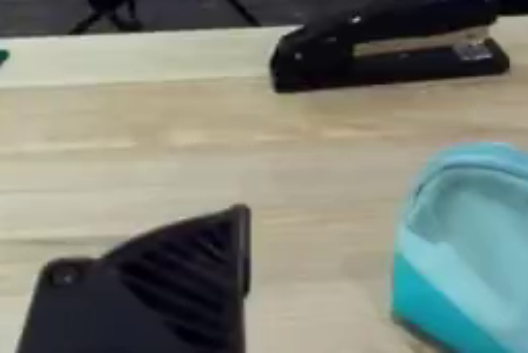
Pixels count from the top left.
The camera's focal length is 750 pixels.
Input: Estimate the black stapler at 415,38's real width, not how big it looks in the image. Use centimeters.
Output: About 6.0 centimetres.
Input: Work out how long the black stapler at 415,38 is. Use centimeters.
Output: Looks like 16.2 centimetres.
Input: The black stapler at 415,38 and the teal cloth at 498,287: distance in centimeters?
Output: ~27.8 centimetres
Input: Is the teal cloth at 498,287 or the black stapler at 415,38 the nearer one?
Output: That's the teal cloth.
